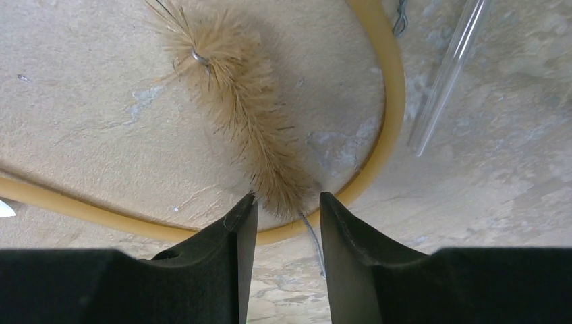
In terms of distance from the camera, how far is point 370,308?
2.42 inches

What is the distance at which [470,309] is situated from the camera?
31mm

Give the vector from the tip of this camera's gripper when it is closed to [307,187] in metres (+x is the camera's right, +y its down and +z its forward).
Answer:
(0.010, -0.004, 0.000)

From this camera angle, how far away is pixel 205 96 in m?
0.107

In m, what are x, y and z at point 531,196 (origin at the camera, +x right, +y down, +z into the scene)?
(0.151, 0.019, 0.182)

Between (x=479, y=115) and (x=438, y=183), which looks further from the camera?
(x=438, y=183)

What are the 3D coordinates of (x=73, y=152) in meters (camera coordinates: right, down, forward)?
(-0.089, -0.006, 0.118)

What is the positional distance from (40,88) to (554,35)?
183mm

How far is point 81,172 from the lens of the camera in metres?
0.126

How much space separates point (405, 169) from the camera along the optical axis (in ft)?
0.490

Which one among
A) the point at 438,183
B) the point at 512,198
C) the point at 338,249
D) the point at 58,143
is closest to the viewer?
the point at 338,249

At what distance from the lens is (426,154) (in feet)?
0.469

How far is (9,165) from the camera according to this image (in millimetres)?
118

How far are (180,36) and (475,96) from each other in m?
0.117

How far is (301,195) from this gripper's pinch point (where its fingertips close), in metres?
0.008

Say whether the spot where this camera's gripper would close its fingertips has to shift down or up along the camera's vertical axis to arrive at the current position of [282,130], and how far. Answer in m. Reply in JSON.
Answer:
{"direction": "up", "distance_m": 0.030}

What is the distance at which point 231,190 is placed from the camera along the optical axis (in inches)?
5.71

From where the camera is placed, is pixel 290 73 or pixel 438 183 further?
pixel 438 183

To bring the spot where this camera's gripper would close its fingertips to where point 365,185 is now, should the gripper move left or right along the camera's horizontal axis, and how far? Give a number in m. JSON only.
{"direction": "right", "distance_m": 0.040}

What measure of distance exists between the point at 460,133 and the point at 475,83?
1.05 inches

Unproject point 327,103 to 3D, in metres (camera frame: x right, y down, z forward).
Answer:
(0.014, -0.025, 0.116)

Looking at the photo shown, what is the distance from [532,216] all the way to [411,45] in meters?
0.175

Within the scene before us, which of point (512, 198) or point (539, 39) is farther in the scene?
point (512, 198)

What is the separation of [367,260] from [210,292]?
35 millimetres

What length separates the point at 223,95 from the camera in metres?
0.107

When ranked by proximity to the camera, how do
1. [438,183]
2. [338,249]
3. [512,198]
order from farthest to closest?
[512,198] → [438,183] → [338,249]

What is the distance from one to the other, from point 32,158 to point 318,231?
0.471ft
